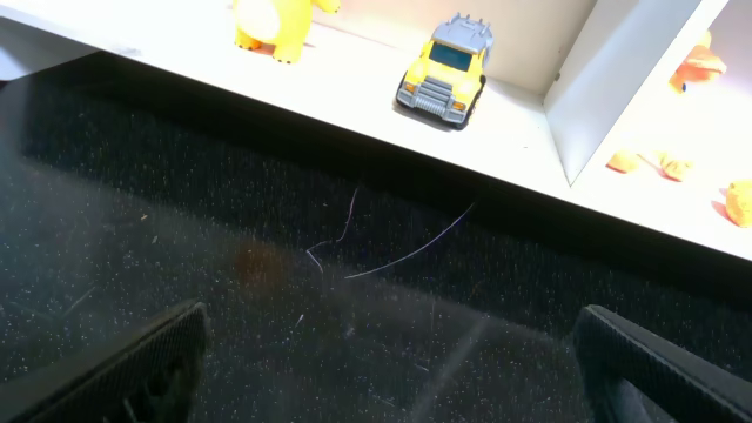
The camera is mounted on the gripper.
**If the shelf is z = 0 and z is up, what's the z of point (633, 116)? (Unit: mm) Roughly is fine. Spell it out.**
Sixty millimetres

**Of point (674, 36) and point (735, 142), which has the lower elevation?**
Point (735, 142)

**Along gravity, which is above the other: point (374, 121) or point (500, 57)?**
Point (500, 57)

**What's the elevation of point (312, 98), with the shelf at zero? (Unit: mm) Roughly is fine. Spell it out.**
Zero millimetres

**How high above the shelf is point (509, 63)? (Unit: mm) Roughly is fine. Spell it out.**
Twenty millimetres

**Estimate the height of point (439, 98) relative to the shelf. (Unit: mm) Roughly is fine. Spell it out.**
Twenty millimetres

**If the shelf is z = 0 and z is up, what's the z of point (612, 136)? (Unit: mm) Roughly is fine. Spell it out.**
Forty-three millimetres

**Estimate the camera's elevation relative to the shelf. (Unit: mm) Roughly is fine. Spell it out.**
One hundred thirty-seven millimetres

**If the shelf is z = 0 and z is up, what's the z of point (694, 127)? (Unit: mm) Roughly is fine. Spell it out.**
Twenty-seven millimetres

